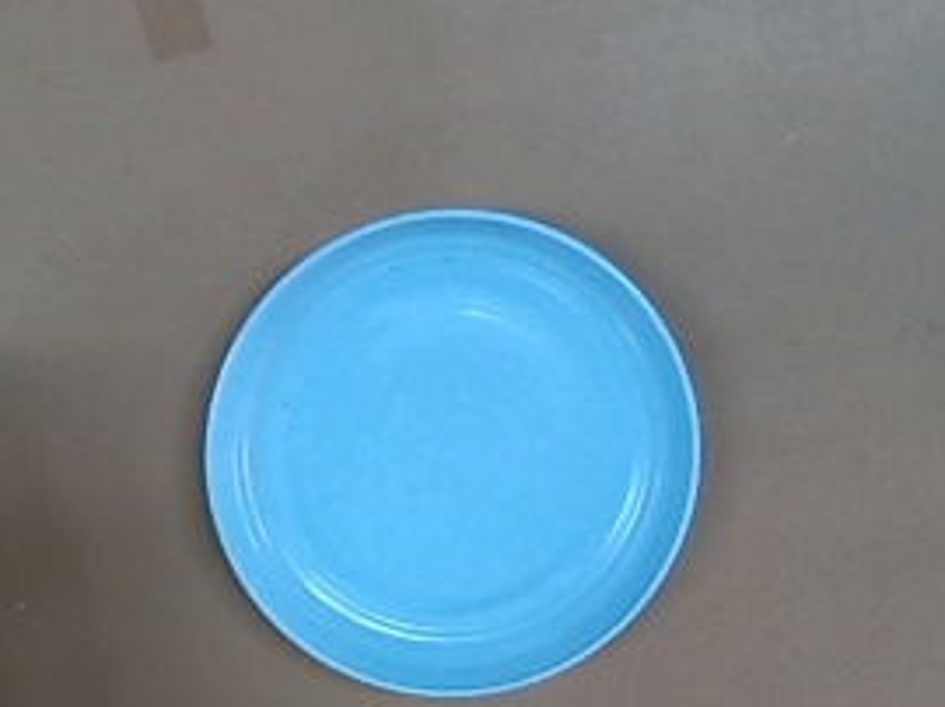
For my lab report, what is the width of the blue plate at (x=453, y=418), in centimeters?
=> 20.0 centimeters.
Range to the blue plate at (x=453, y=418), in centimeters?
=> 55.7 centimeters.
